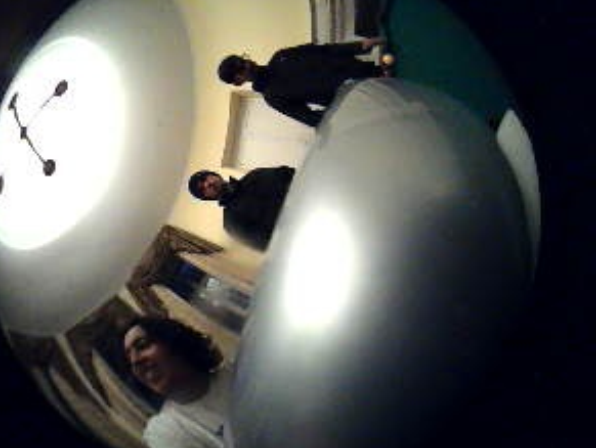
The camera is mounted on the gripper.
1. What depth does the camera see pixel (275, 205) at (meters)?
Somewhere near 0.7 m.
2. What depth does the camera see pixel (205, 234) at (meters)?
Somewhere near 2.5 m.
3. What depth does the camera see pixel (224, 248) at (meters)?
Somewhere near 2.4 m.
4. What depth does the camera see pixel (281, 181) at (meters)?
Somewhere near 0.8 m.
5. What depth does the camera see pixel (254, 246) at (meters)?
Somewhere near 0.8 m.
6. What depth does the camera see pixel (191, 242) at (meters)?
Somewhere near 2.3 m.
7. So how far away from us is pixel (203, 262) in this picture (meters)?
Roughly 2.1 m from the viewpoint.
